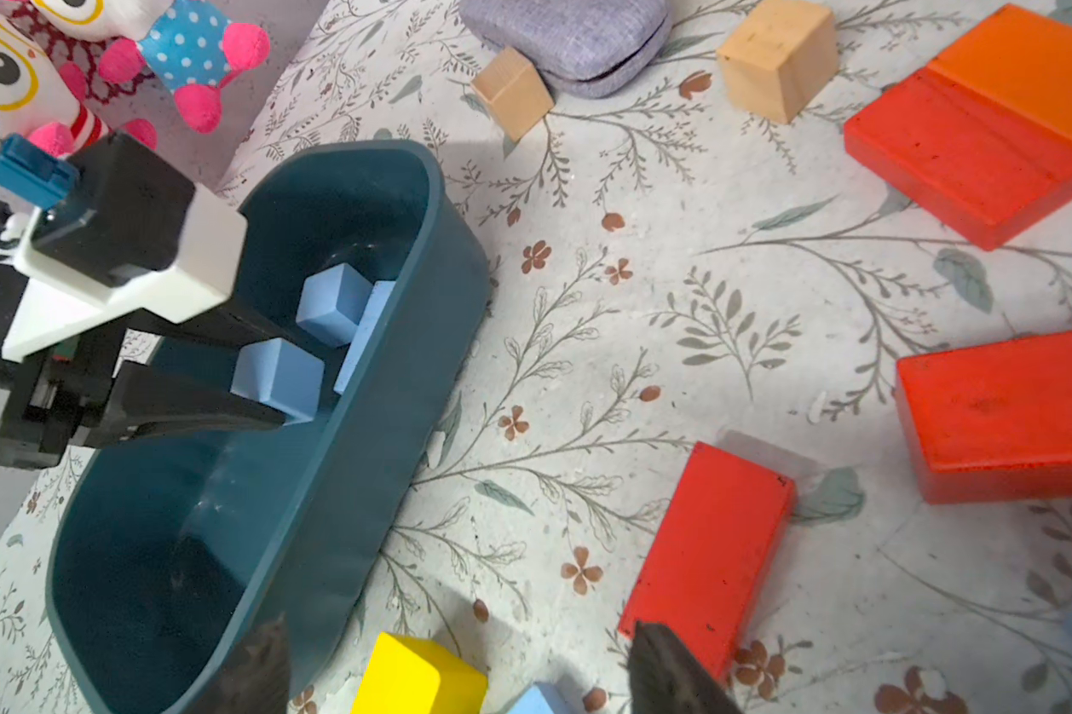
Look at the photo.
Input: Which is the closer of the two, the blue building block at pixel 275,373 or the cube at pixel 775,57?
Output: the cube
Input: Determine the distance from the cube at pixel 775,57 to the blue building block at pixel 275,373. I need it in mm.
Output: about 237 mm
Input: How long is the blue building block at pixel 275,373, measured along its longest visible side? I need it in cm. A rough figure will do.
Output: about 4 cm
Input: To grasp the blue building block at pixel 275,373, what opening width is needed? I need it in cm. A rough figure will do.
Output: about 3 cm
